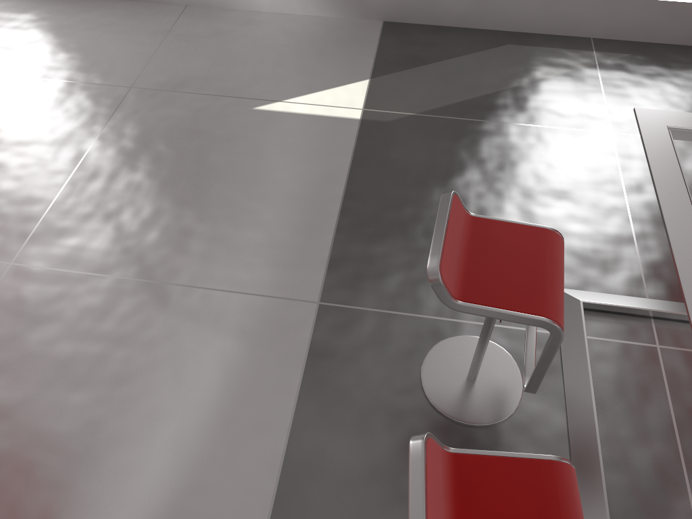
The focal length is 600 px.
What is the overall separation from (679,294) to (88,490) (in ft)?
8.65

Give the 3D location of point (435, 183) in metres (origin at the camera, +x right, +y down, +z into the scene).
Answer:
(0.49, -0.41, 3.26)

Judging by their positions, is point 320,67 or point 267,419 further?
point 320,67

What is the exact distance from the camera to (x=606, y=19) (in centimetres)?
415

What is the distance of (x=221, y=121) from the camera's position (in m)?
3.61

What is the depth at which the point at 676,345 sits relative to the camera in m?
2.59

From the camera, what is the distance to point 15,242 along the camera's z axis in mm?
2968

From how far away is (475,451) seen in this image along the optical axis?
1511 millimetres

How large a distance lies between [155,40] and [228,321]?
8.28 feet

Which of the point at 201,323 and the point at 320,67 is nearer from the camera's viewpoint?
the point at 201,323

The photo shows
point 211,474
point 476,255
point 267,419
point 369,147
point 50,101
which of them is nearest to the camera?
point 476,255

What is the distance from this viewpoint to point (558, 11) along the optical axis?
4159mm

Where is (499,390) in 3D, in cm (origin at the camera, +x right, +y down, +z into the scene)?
(62, 53, 243)

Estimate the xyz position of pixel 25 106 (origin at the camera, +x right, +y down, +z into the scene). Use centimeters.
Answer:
(-198, -95, 371)

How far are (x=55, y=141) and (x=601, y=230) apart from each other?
10.1 feet

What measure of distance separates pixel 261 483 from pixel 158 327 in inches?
33.8

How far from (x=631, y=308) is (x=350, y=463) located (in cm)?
143

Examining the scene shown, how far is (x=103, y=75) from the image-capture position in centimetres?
393

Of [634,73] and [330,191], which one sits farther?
[634,73]

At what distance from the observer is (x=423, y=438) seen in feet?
4.65

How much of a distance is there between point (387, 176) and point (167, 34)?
2.12 metres

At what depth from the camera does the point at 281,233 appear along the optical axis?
301 cm

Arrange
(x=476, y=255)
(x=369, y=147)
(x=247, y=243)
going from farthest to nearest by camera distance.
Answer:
(x=369, y=147), (x=247, y=243), (x=476, y=255)
